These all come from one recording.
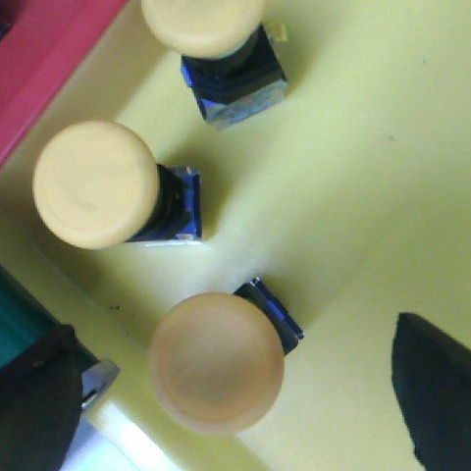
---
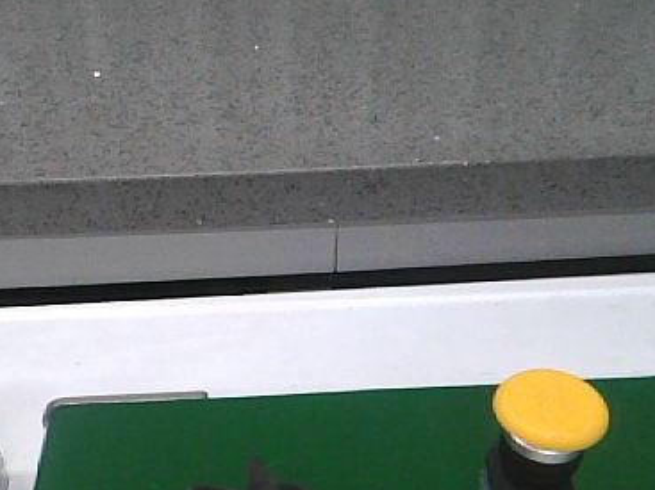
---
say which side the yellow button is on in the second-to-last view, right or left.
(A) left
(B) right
(A) left

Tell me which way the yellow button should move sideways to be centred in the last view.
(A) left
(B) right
(A) left

